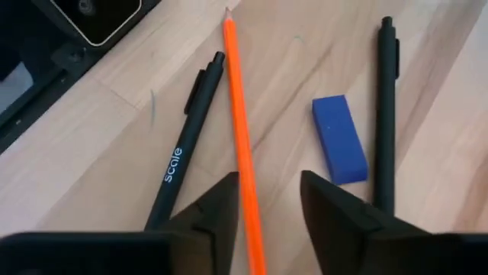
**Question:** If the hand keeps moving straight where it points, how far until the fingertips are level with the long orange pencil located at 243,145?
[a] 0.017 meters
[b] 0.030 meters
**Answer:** b

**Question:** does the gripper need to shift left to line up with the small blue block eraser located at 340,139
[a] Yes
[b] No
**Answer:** b

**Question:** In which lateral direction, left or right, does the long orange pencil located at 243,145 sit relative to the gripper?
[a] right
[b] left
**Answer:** b

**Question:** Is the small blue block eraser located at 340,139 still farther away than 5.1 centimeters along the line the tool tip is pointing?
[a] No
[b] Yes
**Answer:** a

